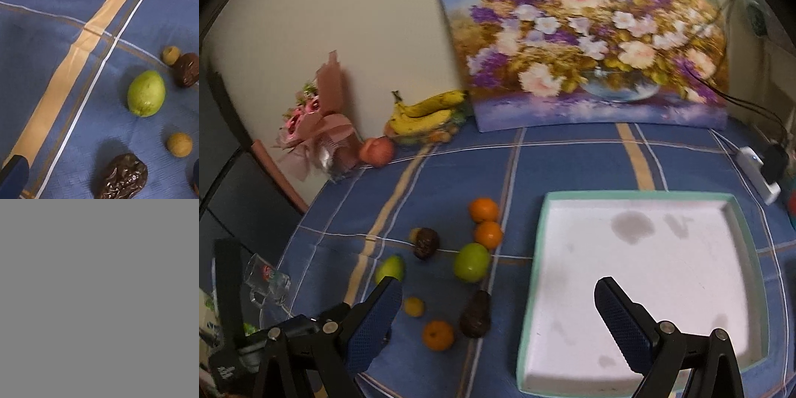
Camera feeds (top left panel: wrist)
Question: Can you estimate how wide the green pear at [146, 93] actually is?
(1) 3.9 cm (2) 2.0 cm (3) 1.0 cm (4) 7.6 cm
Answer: 1

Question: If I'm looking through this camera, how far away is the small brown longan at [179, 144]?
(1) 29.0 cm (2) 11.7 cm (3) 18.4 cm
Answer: 3

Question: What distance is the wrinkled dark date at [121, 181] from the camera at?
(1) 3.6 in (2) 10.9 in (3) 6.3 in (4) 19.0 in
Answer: 3

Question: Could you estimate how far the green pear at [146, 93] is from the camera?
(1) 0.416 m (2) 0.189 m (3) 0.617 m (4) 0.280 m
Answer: 2

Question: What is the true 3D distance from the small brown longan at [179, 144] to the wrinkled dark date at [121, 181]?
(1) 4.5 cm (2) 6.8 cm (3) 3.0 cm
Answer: 2

